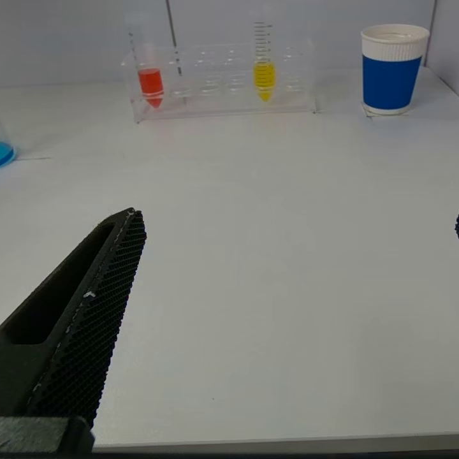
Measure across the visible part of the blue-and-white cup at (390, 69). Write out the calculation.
Actual size: about 6.4 cm
Endpoints: (363, 69), (418, 69)
Apparent size = 418 - 363 = 55 px
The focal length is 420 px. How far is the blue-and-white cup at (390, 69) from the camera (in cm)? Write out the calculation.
Distance = focal length * actual size / apparent size = 420 * 6.4 / 55 = 48.9 cm
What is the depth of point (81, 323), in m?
0.08
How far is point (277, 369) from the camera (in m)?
0.25
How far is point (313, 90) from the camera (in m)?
0.55
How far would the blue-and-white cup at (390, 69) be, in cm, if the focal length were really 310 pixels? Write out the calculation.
Distance = focal length * actual size / apparent size = 310 * 6.4 / 55 = 36.1 cm
